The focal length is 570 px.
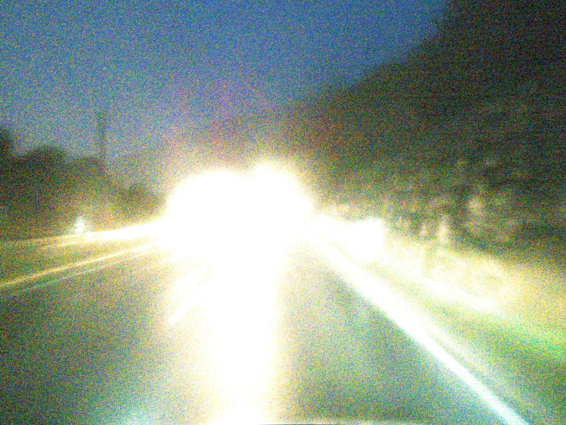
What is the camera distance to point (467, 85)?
25.0 meters

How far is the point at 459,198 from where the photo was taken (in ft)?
34.7

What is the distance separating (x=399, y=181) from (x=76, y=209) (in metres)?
9.75

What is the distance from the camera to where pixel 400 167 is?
16499 mm

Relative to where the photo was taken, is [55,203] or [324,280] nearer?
[324,280]

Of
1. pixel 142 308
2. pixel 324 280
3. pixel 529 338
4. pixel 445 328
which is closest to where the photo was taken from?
pixel 529 338

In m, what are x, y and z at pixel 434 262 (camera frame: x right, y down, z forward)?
(3.02, 0.95, 11.31)

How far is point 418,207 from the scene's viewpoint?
13622 millimetres

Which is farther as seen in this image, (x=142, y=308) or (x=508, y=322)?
(x=142, y=308)

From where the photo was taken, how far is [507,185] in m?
8.26

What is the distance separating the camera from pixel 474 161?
9998 millimetres

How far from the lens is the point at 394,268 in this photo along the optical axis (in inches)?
524

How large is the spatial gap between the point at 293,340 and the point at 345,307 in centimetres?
251

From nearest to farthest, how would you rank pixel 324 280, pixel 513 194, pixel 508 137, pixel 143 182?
pixel 513 194 → pixel 508 137 → pixel 324 280 → pixel 143 182

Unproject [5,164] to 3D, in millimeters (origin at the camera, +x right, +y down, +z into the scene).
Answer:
(-6361, -1053, 13311)

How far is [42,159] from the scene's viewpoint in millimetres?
16466

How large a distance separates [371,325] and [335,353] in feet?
5.42

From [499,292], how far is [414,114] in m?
20.9

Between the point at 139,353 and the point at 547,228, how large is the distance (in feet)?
16.6

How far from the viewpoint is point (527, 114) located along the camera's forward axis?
790cm

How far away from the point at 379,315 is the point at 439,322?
1192 mm

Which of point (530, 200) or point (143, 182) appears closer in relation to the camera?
point (530, 200)

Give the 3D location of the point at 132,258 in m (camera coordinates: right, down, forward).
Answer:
(-4.89, 1.41, 18.81)
